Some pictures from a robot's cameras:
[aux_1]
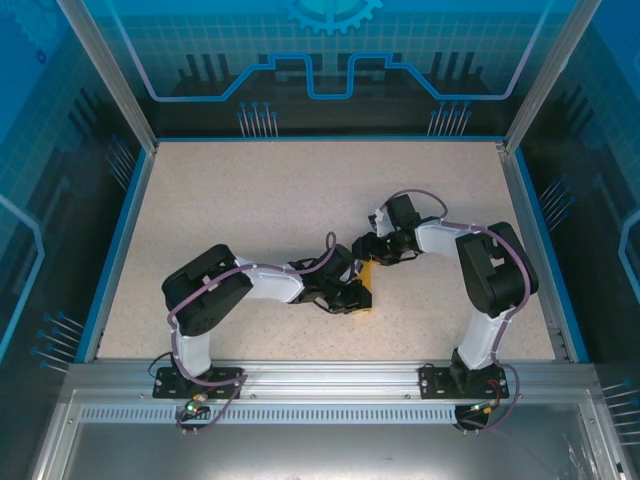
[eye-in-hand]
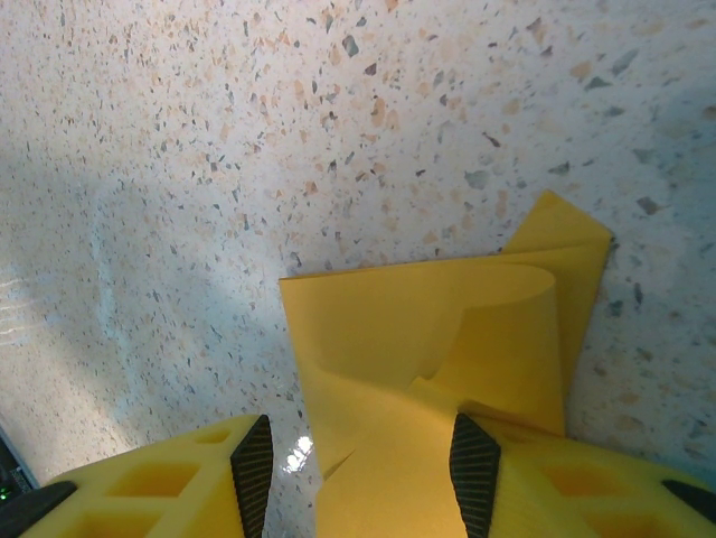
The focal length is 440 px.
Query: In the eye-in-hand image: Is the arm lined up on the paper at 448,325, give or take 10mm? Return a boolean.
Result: False
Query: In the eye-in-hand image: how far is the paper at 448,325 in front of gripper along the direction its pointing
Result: 5mm
